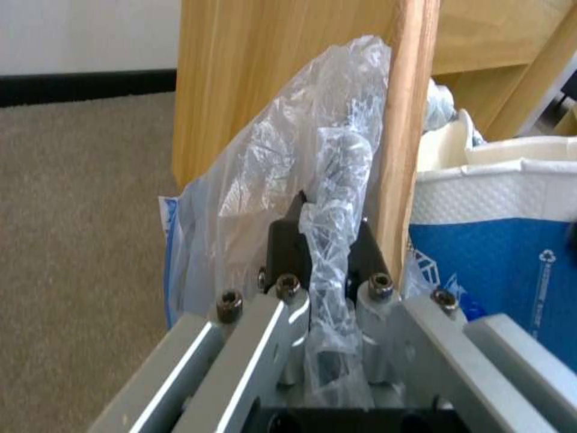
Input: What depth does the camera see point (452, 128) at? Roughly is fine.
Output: 16 cm
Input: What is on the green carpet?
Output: The carpet is brownish-grey, not green, and the open patch at left looks bare.
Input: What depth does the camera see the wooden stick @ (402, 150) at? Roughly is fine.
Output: 13 cm
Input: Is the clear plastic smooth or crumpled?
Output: Crumpled
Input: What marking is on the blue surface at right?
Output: White print
